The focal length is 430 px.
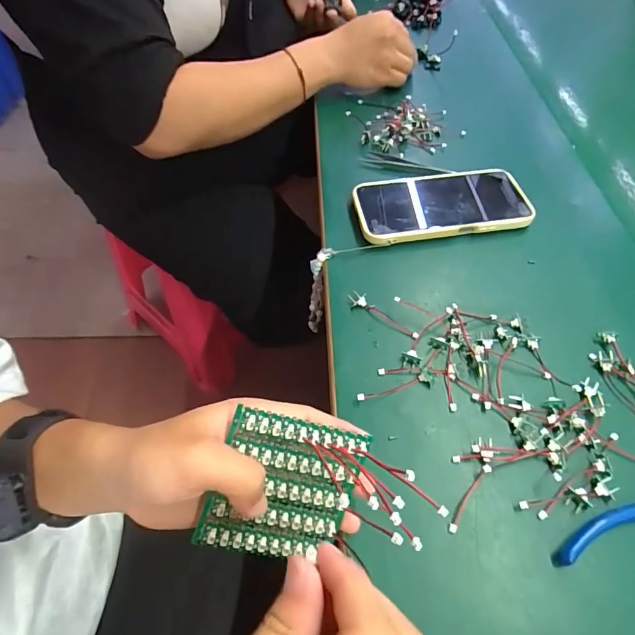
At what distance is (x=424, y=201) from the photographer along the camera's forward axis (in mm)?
432

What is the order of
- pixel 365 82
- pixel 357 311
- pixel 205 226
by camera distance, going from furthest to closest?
pixel 205 226 → pixel 365 82 → pixel 357 311

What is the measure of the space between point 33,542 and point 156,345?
0.865m

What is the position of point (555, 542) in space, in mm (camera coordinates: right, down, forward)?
(149, 141, 267)

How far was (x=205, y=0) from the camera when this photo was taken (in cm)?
48.9

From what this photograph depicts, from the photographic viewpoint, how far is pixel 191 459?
0.211 meters

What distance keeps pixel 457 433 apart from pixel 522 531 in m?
0.070

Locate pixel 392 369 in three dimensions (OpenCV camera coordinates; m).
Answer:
(0.059, 0.041, 0.334)

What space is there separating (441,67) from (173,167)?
0.411 m

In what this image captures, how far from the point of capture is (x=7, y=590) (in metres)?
0.336

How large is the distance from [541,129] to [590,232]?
391 millimetres

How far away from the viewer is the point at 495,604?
24.7 centimetres

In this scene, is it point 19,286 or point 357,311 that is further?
point 19,286

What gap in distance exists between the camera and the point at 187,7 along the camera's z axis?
0.481 meters

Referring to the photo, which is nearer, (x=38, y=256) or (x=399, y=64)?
(x=399, y=64)

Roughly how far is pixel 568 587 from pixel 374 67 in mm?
545

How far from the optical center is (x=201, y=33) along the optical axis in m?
0.516

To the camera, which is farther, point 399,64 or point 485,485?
point 399,64

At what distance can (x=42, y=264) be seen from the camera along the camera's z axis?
142.2cm

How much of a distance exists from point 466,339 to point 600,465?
121mm

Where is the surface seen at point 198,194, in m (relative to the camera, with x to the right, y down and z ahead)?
(-0.175, -0.179, 0.622)

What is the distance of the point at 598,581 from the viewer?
256mm

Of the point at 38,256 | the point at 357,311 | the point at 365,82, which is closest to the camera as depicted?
the point at 357,311
